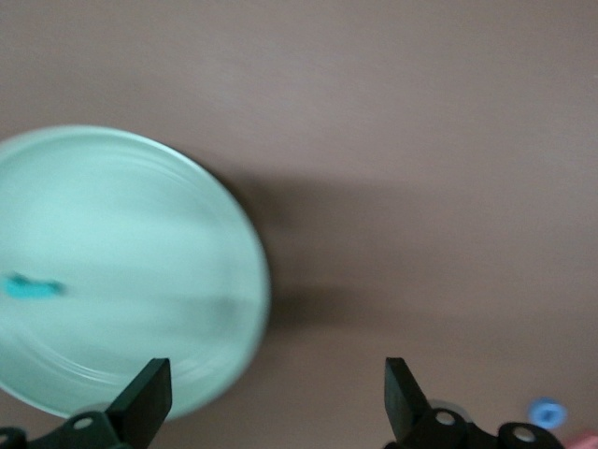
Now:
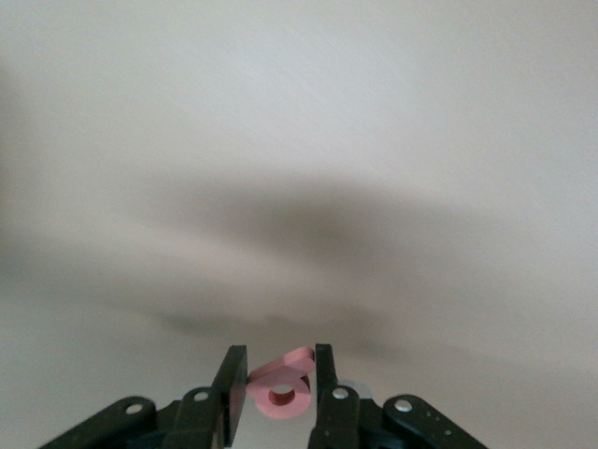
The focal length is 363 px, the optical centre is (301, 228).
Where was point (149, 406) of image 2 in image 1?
on the gripper
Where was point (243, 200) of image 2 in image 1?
[463, 270]
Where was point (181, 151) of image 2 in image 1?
[417, 242]
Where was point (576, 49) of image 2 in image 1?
out of view
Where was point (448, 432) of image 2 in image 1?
on the gripper
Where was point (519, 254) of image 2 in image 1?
out of view
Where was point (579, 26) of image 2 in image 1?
out of view
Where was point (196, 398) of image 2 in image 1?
on the gripper
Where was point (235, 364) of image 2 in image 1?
on the gripper
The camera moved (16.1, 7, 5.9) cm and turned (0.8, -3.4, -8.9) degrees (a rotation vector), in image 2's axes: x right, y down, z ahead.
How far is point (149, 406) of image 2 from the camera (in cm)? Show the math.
Match in image 1: it moves with the camera, so can't triangulate
Depth by eye ~ 11.0 cm
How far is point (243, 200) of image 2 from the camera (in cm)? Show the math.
Match in image 1: (463, 270)
Lens distortion: small
Without the rotation = (463, 270) rotated by (-0.8, 3.4, 8.9) degrees = (481, 303)
Shift in x = 481 - 243 = 238 px
Pixels from centre = 481 - 301 = 180 px
Depth = (focal length * move right - pixels from centre * move ahead) / shift = (363 * 16.1 - 180 * 5.9) / 238 = (5844.3 - 1062) / 238 = 4782.3 / 238 = 20.1 cm
